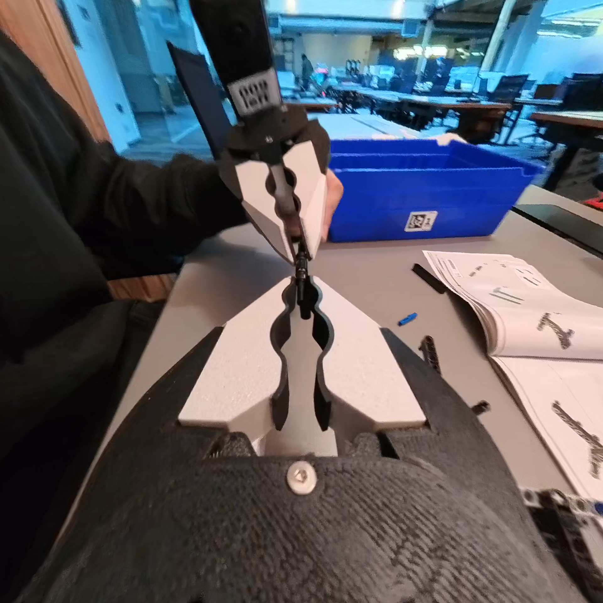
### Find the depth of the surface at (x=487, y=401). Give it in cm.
19 centimetres

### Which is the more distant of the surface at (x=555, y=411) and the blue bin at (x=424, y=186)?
the blue bin at (x=424, y=186)

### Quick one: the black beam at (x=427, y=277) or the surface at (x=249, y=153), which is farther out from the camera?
the black beam at (x=427, y=277)

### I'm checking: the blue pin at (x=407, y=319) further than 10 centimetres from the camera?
yes

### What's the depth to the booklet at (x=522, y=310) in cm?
23 centimetres

